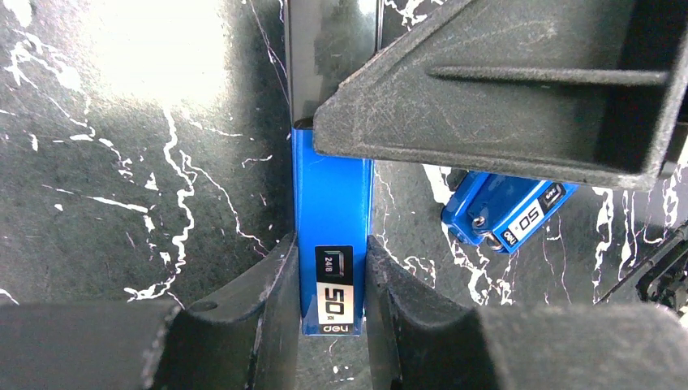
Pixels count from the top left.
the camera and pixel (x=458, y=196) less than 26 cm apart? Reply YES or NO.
YES.

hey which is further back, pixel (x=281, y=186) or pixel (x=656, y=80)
Of the pair pixel (x=281, y=186) and pixel (x=656, y=80), the one farther out is pixel (x=281, y=186).

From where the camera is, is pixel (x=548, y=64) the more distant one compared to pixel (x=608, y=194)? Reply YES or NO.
NO.

